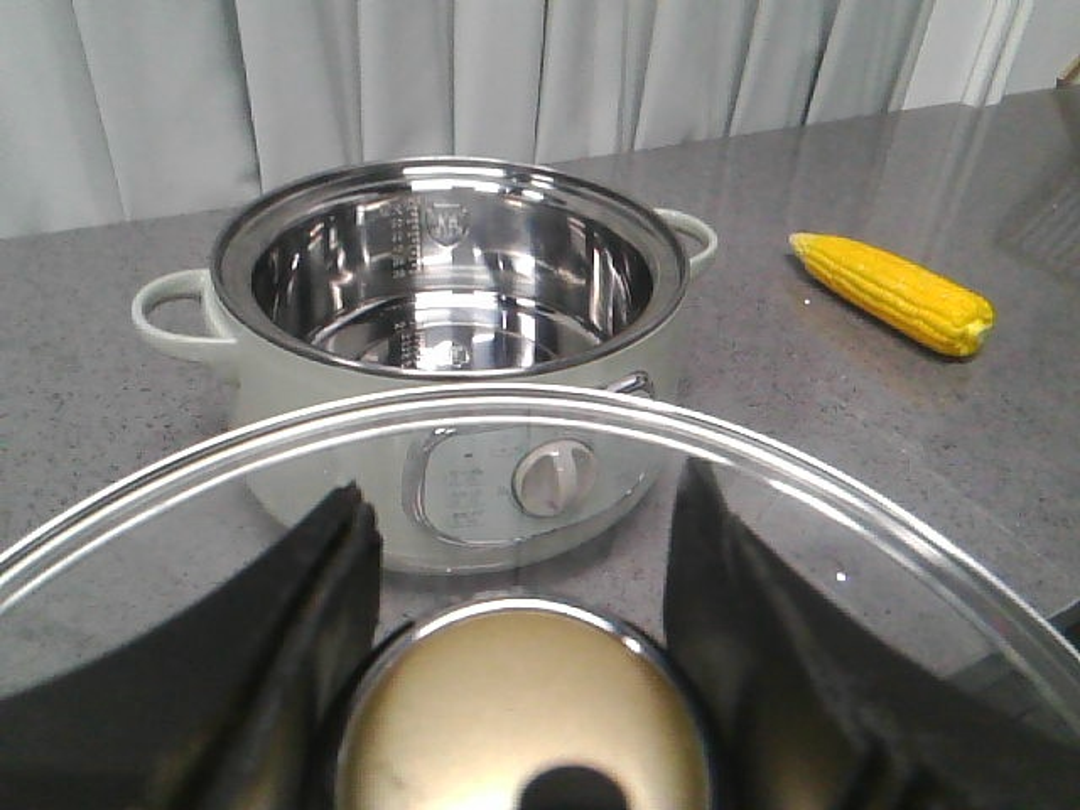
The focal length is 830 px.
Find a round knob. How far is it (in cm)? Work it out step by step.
Pixel: (557, 473)
Edge pixels: (515, 497), (594, 458)
Size in the image = √((594 - 515)² + (497 - 458)²) = 88 px
True size ≈ 3.9 cm
Depth = focal length × true size / size in the image = 830 × 3.9 / 88 = 36.8 cm
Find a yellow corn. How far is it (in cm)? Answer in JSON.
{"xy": [939, 313], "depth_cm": 58.7}
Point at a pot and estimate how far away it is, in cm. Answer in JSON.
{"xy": [380, 277], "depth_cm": 51.6}
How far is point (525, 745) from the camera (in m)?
0.088
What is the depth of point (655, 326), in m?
0.367
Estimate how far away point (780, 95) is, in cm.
100.3
